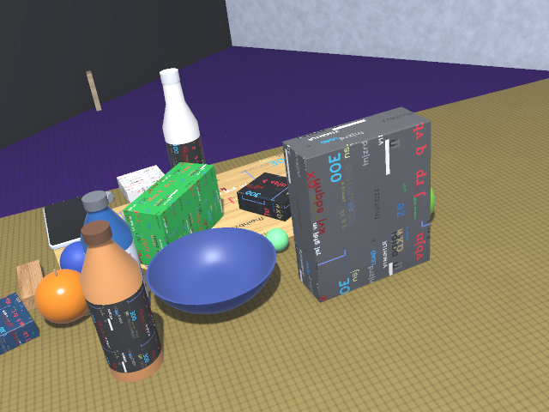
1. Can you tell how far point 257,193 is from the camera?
99.6 cm
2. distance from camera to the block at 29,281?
87.4 cm
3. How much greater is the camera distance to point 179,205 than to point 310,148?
18.2 cm
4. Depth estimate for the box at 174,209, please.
87.8 cm
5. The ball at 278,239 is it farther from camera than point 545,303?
yes
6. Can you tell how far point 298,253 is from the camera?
80.9 cm
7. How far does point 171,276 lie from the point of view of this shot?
84.4 cm
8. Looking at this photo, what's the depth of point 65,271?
80.2 cm
